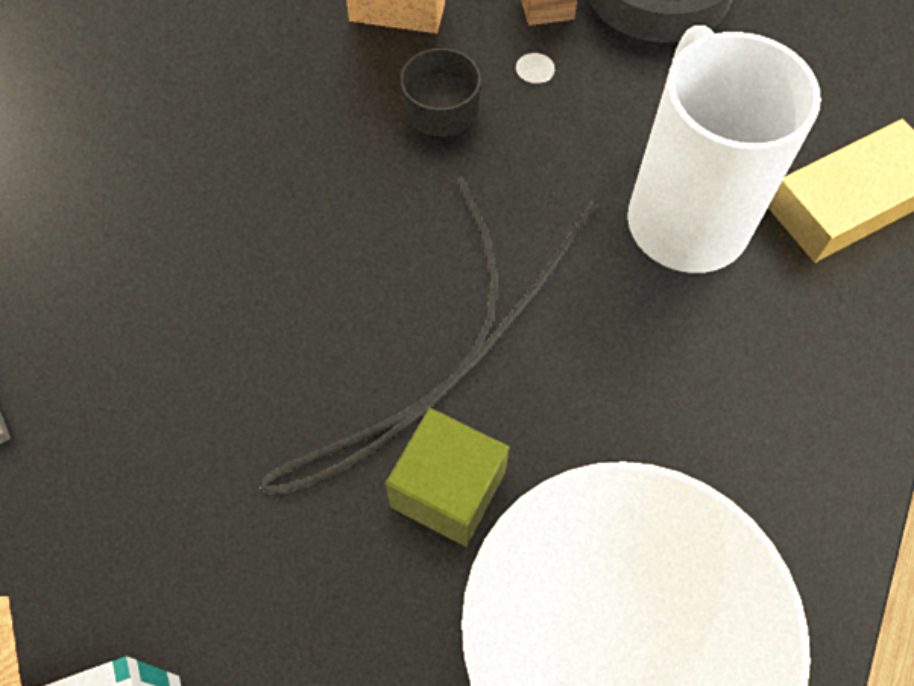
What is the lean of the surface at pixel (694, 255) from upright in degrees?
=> Around 0°
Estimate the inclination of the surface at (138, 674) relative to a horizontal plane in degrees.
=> Around 90°
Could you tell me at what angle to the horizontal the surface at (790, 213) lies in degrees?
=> Around 90°
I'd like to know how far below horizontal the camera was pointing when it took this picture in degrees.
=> Around 64°
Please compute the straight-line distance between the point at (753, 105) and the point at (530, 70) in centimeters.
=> Around 15.3 centimeters
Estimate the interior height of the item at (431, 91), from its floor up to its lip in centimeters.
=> Around 2.0 centimeters
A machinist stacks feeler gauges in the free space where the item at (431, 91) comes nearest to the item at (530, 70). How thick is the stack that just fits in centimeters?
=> Around 3.1 centimeters
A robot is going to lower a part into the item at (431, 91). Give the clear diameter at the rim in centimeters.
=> Around 4.5 centimeters
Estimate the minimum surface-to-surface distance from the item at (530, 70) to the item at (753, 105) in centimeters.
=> Around 8.2 centimeters
